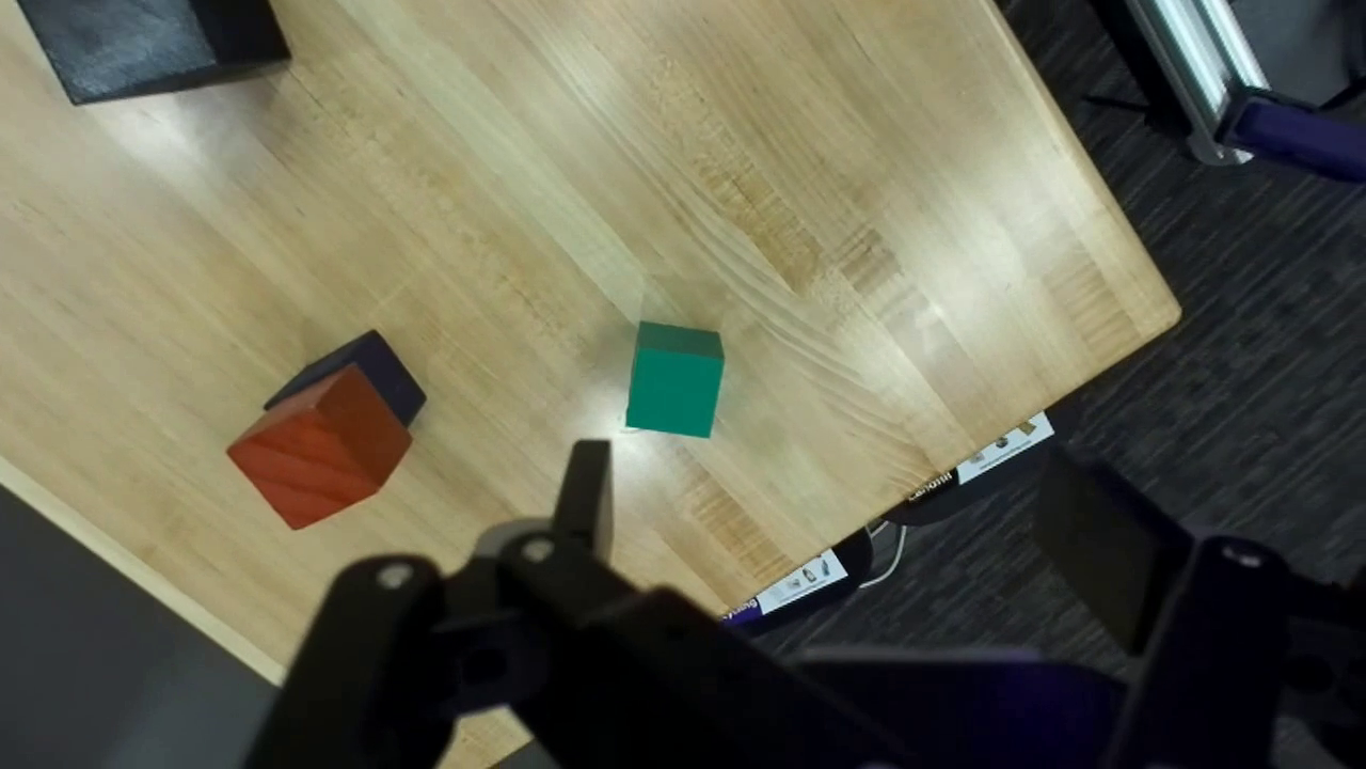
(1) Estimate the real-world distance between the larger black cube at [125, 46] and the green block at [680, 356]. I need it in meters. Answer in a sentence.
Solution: I get 0.262 metres.
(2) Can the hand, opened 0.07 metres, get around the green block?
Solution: yes
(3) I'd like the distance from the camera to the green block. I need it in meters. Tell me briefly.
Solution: Around 0.387 metres.
